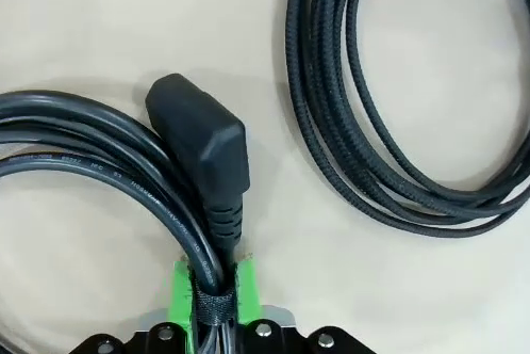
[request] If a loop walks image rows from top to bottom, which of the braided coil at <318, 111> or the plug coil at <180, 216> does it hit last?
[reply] The plug coil
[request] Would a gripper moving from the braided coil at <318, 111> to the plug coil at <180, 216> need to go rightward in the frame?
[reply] No
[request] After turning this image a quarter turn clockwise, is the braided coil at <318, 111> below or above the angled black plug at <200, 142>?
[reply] Below
